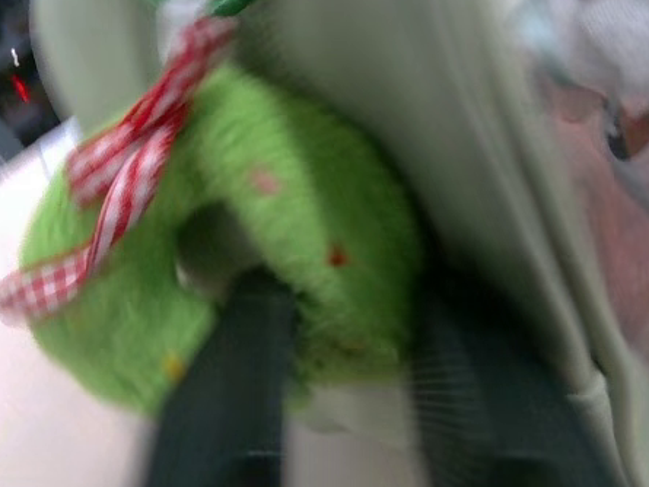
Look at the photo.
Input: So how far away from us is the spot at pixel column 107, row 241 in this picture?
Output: 3 inches
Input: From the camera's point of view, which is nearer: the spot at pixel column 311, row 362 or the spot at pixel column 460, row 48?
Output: the spot at pixel column 460, row 48
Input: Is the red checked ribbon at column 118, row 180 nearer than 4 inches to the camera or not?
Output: yes
